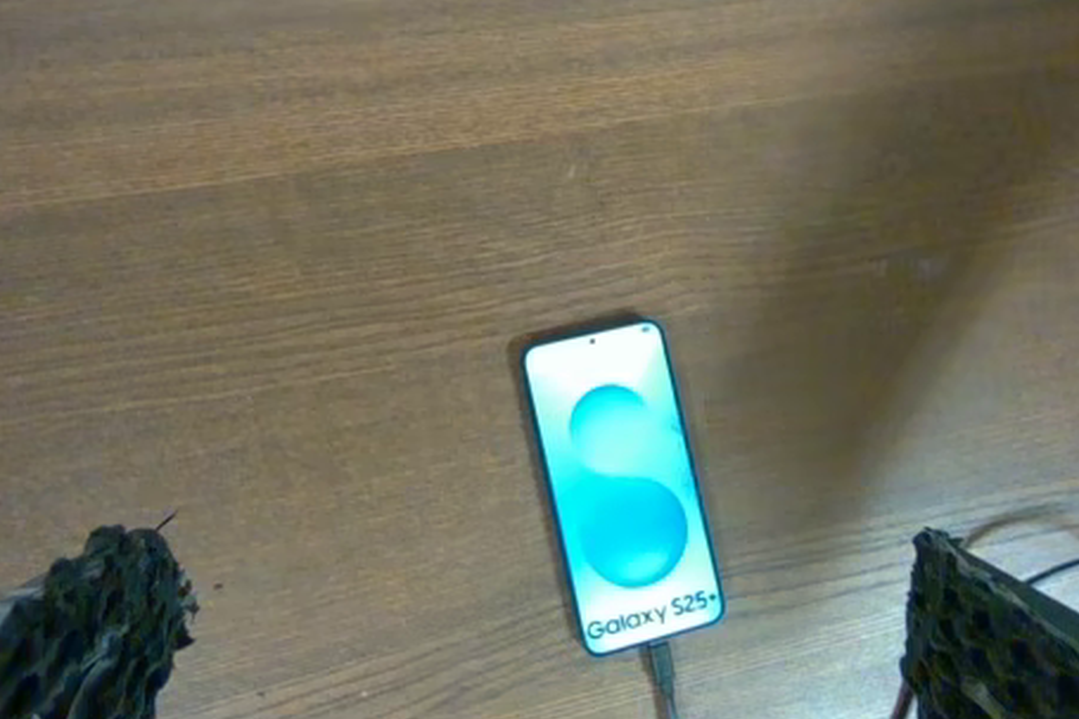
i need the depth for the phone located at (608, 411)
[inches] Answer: 15.4 in
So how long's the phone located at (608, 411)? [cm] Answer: 15.6 cm
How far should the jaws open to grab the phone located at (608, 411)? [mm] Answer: 74 mm
